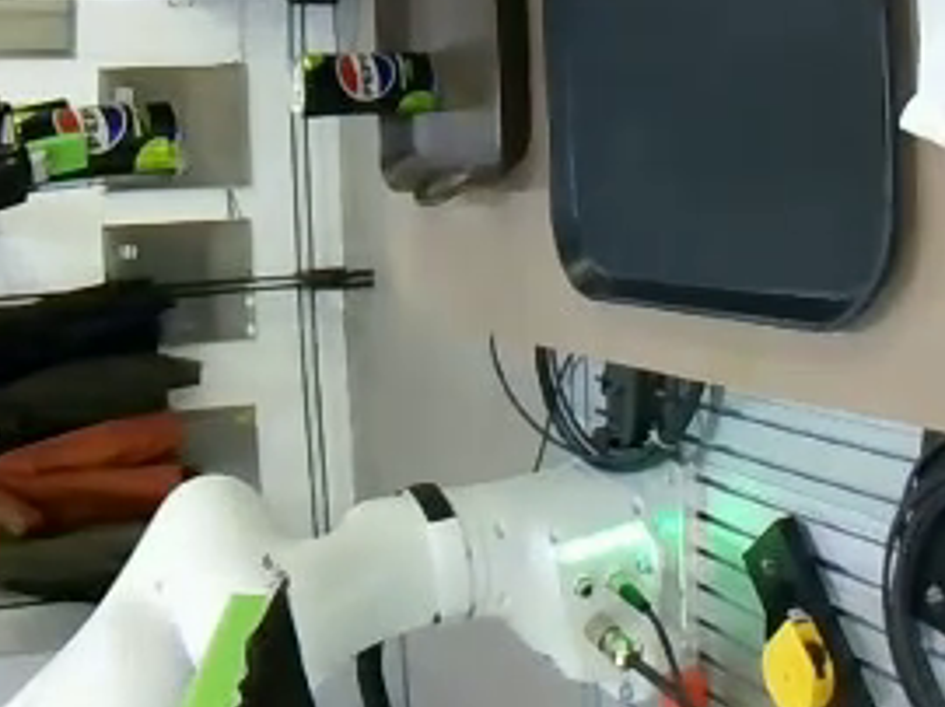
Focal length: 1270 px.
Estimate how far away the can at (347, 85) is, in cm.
106.1
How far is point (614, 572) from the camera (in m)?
1.02
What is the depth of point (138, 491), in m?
4.65
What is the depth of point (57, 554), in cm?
449.8
